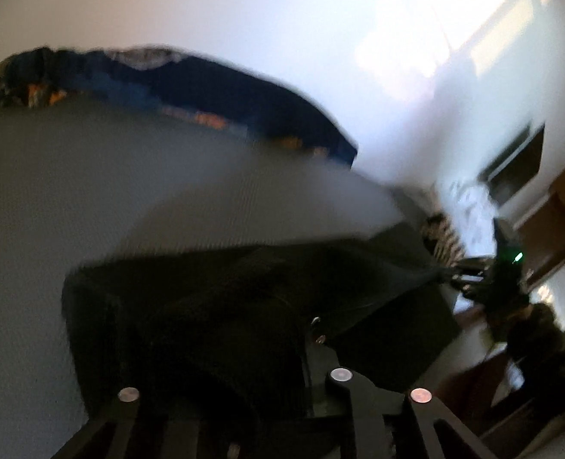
Tell me how much more distant the point at (374, 173) is than the point at (89, 158). Answer in cm. Number only.
66.0
Give the depth of the point at (100, 163) relative to the camera. Answer in cm. Number only.
27.0
Along the viewing direction, how far away is the point at (139, 113)? Answer in cm. Number only.
37.1
